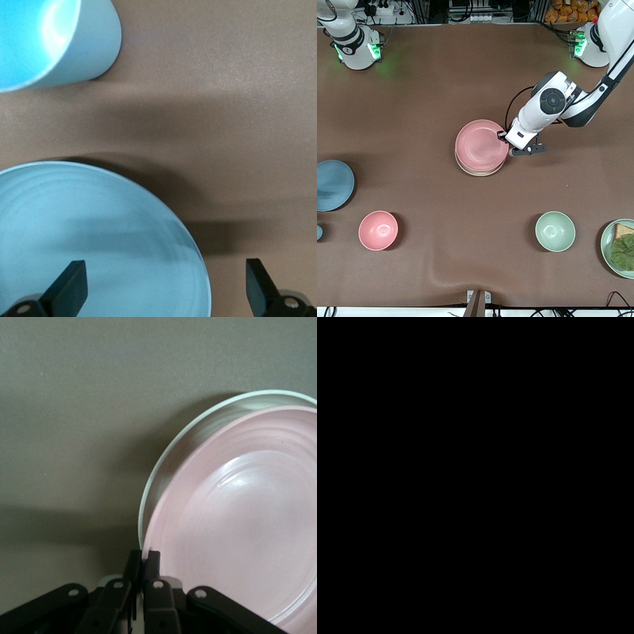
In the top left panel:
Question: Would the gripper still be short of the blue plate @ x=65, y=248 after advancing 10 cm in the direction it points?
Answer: nope

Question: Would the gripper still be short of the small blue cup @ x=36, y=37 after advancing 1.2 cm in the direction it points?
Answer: yep

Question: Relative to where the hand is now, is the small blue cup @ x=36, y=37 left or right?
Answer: left

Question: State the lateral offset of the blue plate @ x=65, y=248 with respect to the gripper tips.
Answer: left by 3.2 in

